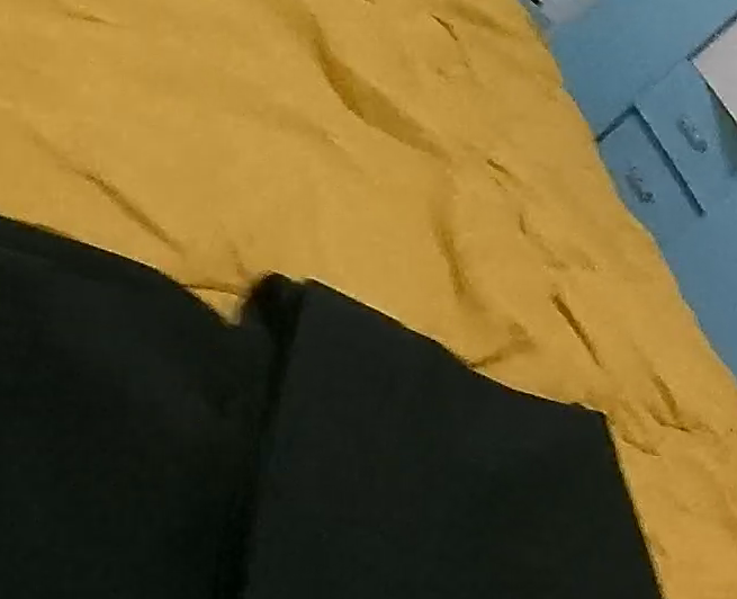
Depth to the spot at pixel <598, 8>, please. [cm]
210.5 centimeters
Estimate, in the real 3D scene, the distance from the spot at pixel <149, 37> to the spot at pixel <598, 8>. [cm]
203.1 centimeters
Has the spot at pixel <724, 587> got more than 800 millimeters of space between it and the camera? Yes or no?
No
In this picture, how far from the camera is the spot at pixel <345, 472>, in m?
0.190 meters
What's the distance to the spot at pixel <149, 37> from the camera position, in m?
0.328 meters
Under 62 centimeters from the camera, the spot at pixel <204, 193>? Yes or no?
Yes
